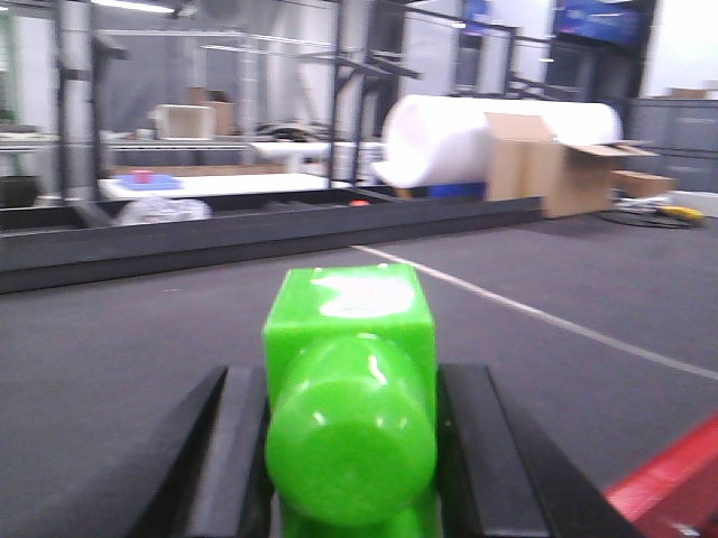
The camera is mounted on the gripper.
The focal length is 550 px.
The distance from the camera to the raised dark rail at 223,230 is 1119 mm.
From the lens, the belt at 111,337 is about 782 mm away.
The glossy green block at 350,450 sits 86 mm from the camera.
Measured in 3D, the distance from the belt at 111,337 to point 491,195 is 1275 mm.
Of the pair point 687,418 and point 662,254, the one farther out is point 662,254.
